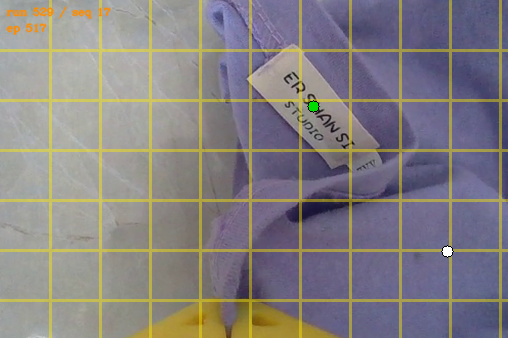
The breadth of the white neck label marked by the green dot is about 0.017 m.
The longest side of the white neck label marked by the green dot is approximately 0.043 m.
